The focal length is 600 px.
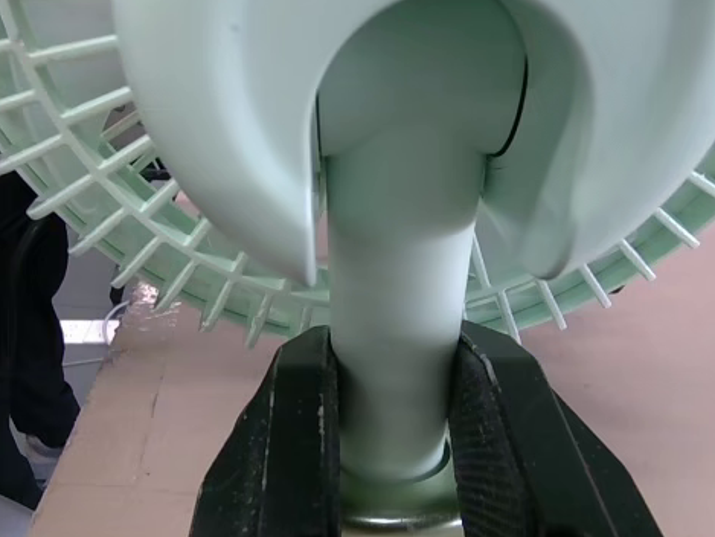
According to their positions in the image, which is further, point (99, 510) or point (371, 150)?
point (99, 510)

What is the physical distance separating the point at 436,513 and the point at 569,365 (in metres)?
0.19

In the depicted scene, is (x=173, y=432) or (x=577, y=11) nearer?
(x=577, y=11)

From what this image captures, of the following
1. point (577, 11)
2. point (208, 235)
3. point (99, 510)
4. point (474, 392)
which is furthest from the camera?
point (99, 510)

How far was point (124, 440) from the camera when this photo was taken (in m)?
0.22

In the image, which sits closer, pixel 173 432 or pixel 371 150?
pixel 371 150

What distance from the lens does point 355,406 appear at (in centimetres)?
8.6

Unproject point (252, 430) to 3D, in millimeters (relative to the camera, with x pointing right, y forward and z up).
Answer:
(-12, 68, -19)

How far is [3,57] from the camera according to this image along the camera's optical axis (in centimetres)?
8.4

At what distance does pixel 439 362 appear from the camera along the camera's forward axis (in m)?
0.08

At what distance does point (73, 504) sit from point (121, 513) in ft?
0.06

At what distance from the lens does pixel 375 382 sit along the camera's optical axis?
0.268ft

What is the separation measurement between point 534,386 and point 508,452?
0.035ft

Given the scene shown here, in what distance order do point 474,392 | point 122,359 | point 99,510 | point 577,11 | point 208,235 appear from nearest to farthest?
point 577,11 → point 474,392 → point 208,235 → point 99,510 → point 122,359

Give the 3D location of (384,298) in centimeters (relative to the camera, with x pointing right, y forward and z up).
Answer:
(0.3, 7.4, -0.4)

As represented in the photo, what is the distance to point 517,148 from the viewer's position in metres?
0.06

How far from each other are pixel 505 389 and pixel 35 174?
0.246ft

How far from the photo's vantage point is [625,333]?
280 millimetres

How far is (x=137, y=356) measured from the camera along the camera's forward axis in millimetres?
258

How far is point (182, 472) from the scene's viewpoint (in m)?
0.21

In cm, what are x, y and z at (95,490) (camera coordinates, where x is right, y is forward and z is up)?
(-9.1, 20.1, -7.7)

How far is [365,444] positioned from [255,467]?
28 mm
